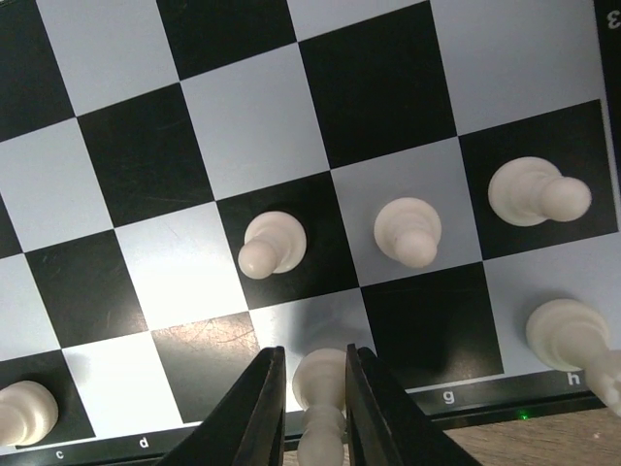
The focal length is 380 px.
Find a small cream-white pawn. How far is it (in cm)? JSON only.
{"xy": [29, 408], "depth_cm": 11.4}
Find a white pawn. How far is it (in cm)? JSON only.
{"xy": [275, 240], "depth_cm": 8.6}
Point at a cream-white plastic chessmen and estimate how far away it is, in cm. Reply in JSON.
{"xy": [529, 193], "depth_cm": 7.8}
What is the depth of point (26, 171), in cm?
10.7
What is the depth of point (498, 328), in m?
0.10
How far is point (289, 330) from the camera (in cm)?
10.5
